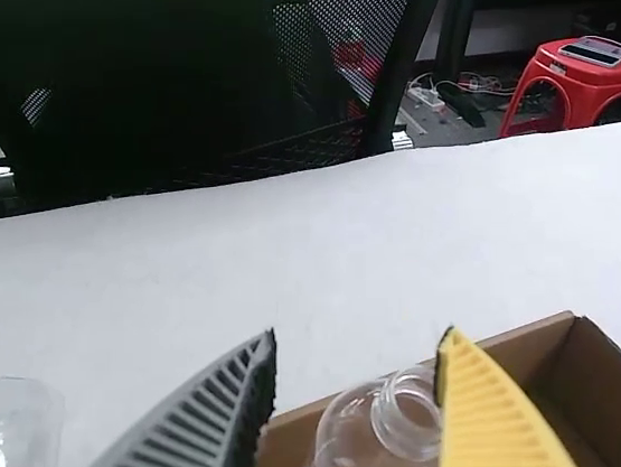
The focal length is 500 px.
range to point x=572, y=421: 23 cm
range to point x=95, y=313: 27 cm
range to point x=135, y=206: 34 cm
